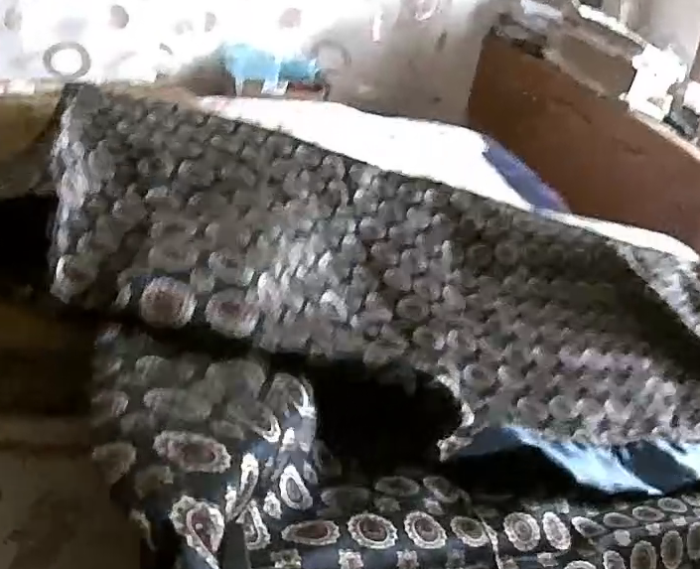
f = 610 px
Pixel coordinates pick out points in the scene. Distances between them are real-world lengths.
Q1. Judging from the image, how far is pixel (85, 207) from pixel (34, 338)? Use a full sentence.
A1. Between pixel (85, 207) and pixel (34, 338), the distance is 1.9in.

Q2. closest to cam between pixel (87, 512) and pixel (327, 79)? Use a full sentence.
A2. Pixel (87, 512) and pixel (327, 79) differ in depth, and the closer of them is pixel (87, 512).

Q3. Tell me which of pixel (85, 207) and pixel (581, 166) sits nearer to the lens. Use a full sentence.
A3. Of pixel (581, 166) and pixel (85, 207), the one nearer the lens is pixel (85, 207).

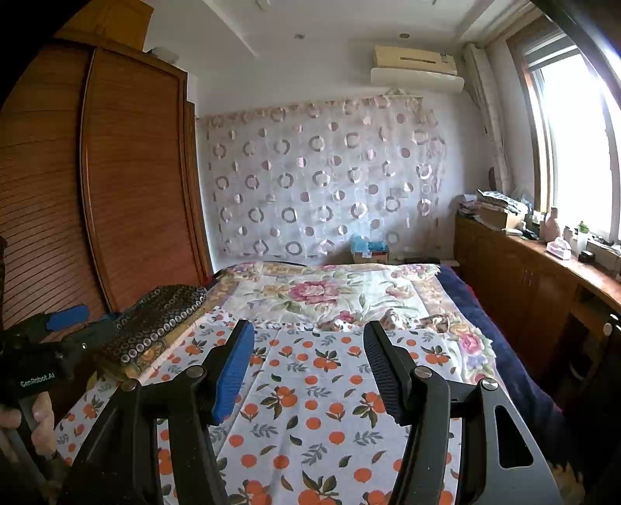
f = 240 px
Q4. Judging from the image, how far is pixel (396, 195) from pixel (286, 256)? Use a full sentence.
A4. Between pixel (396, 195) and pixel (286, 256), the distance is 45.5in.

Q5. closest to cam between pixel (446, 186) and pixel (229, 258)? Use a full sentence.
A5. Pixel (446, 186) and pixel (229, 258) differ in depth, and the closer of them is pixel (446, 186).

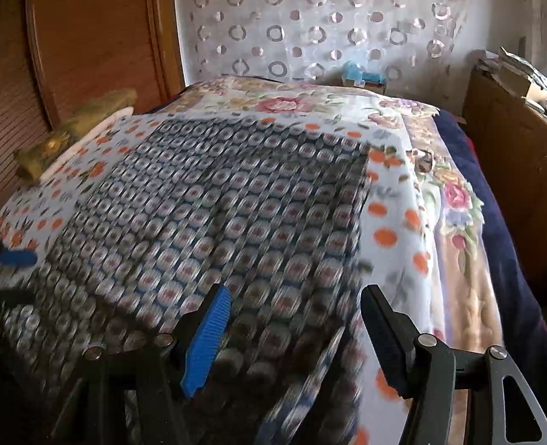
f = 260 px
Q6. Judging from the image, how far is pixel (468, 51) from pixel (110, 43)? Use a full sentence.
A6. Between pixel (468, 51) and pixel (110, 43), the distance is 90.8in.

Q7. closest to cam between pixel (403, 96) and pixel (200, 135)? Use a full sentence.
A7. Pixel (403, 96) and pixel (200, 135) differ in depth, and the closer of them is pixel (200, 135).

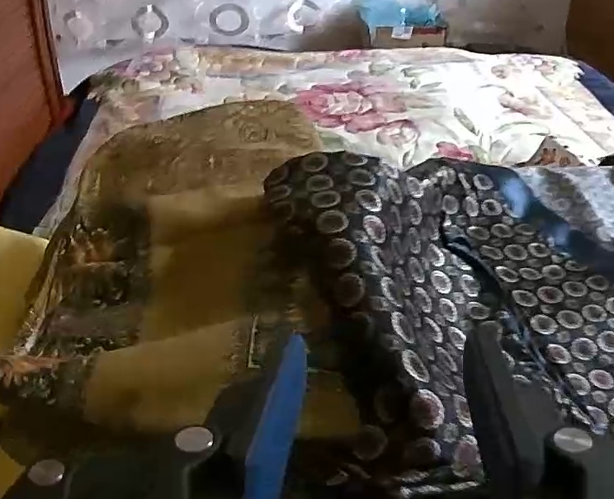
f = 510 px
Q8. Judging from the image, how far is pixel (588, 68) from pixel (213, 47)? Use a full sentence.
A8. Between pixel (588, 68) and pixel (213, 47), the distance is 44.9in.

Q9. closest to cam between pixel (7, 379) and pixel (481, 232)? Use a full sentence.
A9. Pixel (7, 379) and pixel (481, 232) differ in depth, and the closer of them is pixel (7, 379).

